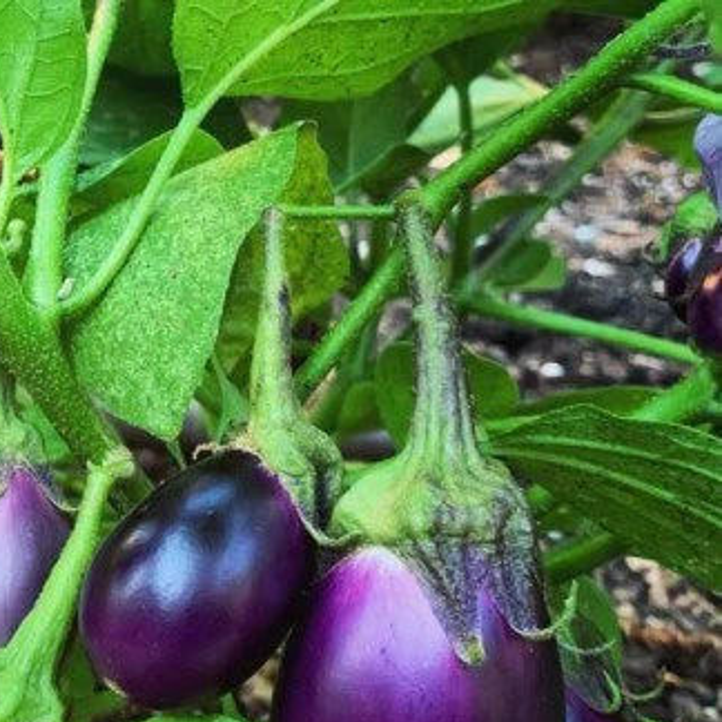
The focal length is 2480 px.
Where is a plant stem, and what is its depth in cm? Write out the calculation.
Position in the image: (435, 362)
Opposite edges: (415, 203), (446, 469)
Size in pixels = √((446 - 415)² + (469 - 203)²) = 268 px
Physical size ≈ 5.1 cm
Depth = focal length × physical size / size in pixels = 2480 × 5.1 / 268 = 47.2 cm
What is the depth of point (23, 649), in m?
0.488
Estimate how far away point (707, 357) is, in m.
0.592
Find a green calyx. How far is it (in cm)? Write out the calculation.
Position in the image: (449, 482)
Opposite edges: (404, 210), (480, 660)
Size in pixels = √((480 - 404)² + (660 - 210)²) = 456 px
Physical size ≈ 8.7 cm
Depth = focal length × physical size / size in pixels = 2480 × 8.7 / 456 = 47.3 cm
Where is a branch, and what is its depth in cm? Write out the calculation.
Position in the image: (578, 328)
Opposite edges: (462, 299), (700, 357)
Size in pixels = √((700 - 462)² + (357 - 299)²) = 245 px
Physical size ≈ 7.2 cm
Depth = focal length × physical size / size in pixels = 2480 × 7.2 / 245 = 72.9 cm
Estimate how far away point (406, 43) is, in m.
0.546
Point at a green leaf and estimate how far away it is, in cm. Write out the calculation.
Position in the image: (172, 284)
Opposite edges: (105, 406), (281, 130)
Size in pixels = √((281 - 105)² + (406 - 130)²) = 327 px
Physical size ≈ 6.7 cm
Depth = focal length × physical size / size in pixels = 2480 × 6.7 / 327 = 50.8 cm
